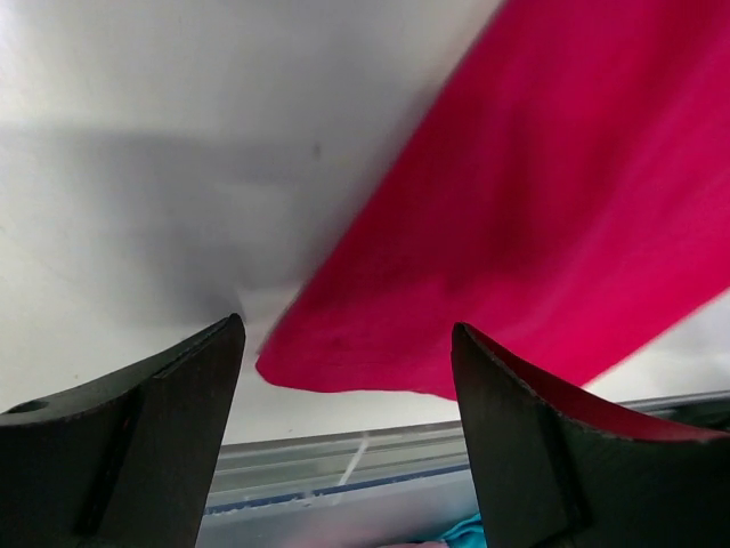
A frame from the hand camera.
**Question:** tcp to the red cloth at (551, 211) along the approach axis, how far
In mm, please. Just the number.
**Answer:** 32

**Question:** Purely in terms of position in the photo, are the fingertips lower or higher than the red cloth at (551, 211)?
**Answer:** lower

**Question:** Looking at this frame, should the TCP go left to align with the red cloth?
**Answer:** no

